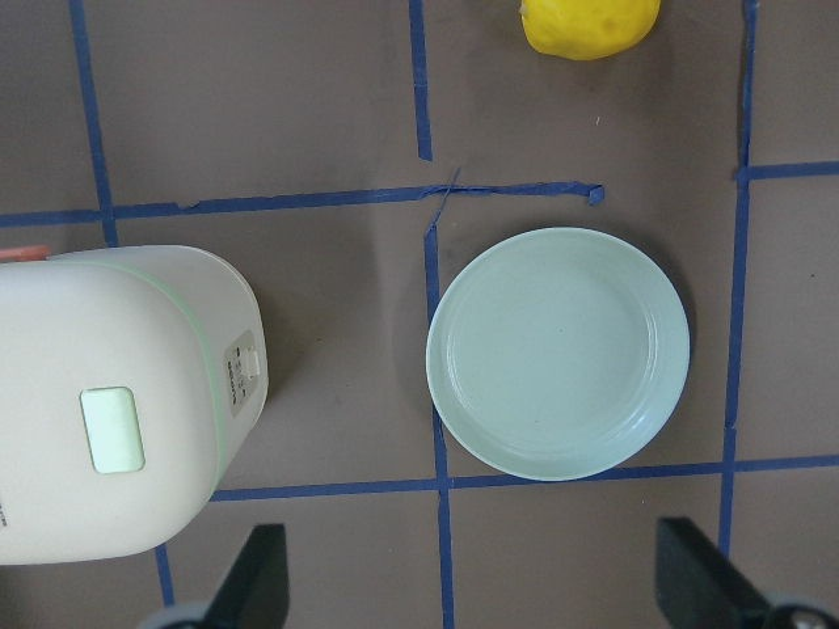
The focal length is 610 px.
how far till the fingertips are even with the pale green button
14.0 cm along the approach axis.
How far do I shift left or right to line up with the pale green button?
It's 16.7 cm to the left.
